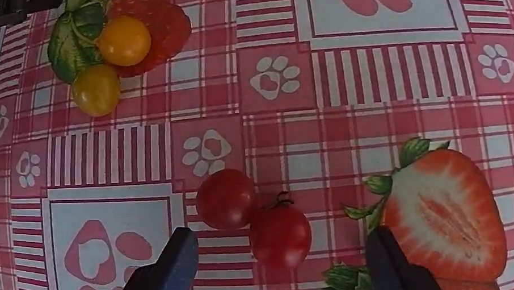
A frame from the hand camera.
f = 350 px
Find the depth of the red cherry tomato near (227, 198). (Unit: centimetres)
11.4 centimeters
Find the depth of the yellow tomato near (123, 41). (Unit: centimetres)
13.2 centimeters
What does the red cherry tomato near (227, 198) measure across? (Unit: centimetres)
2.1 centimeters
